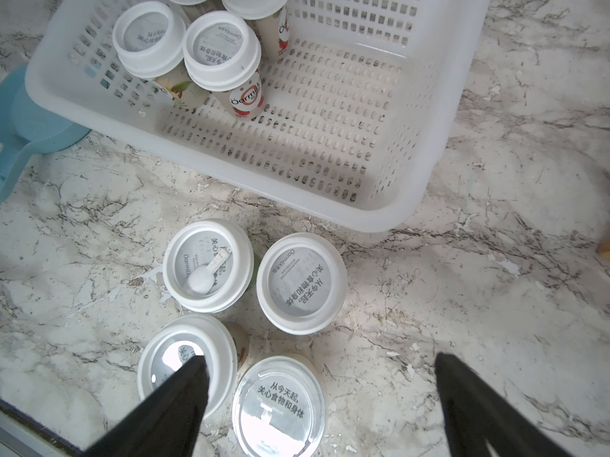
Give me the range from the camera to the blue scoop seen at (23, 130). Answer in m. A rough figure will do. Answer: Approximately 0.35 metres.
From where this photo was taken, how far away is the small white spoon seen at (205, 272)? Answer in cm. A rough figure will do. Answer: Approximately 21 centimetres.
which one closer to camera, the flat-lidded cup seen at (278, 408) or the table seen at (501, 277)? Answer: The flat-lidded cup.
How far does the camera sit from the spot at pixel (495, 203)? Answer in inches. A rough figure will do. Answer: Approximately 10 inches.
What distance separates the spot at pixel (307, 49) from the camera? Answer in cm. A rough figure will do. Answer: Approximately 32 centimetres.
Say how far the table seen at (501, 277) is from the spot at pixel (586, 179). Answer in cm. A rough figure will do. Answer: Approximately 13 centimetres.
